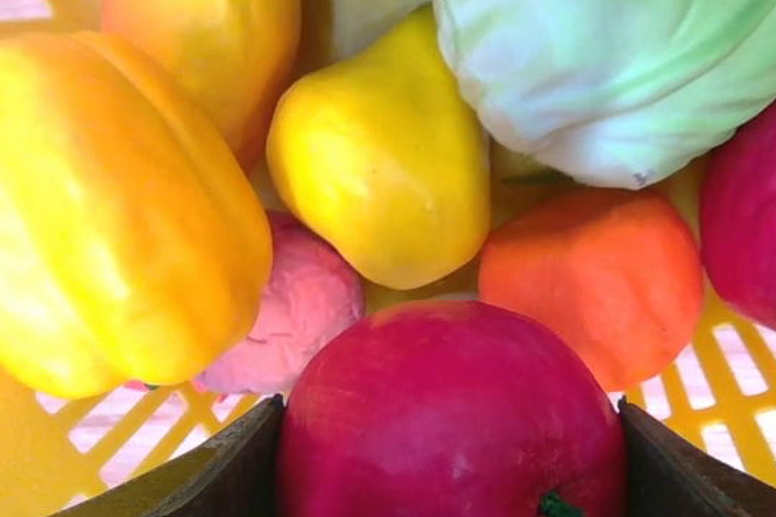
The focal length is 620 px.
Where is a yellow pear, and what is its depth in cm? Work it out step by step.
Pixel: (378, 151)
Endpoints: (338, 62), (430, 281)
Span in pixels = sqrt((430 - 338)**2 + (281 - 62)**2) = 238 px
Actual span ~ 7.0 cm
Depth = focal length * actual span / span in pixels = 620 * 7.0 / 238 = 18.2 cm
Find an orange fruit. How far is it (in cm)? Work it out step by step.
Pixel: (589, 263)
Endpoints: (525, 214), (692, 334)
Span in pixels = sqrt((692 - 525)**2 + (334 - 214)**2) = 206 px
Actual span ~ 6.2 cm
Depth = focal length * actual span / span in pixels = 620 * 6.2 / 206 = 18.7 cm
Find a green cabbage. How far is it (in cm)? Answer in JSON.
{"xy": [615, 79], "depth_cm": 13.1}
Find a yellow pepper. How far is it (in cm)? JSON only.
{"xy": [78, 208], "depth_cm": 13.2}
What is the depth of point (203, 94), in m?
0.175
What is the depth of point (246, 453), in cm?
10.9
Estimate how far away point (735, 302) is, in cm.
18.3
